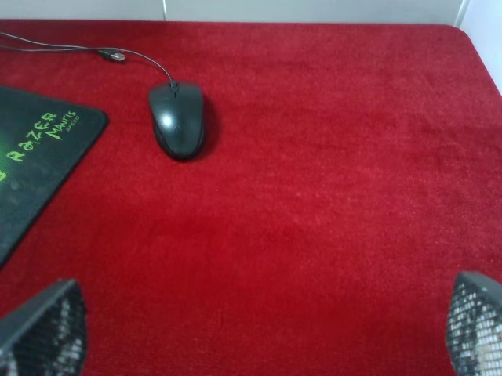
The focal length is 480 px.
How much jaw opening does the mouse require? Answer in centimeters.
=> 5.0 cm
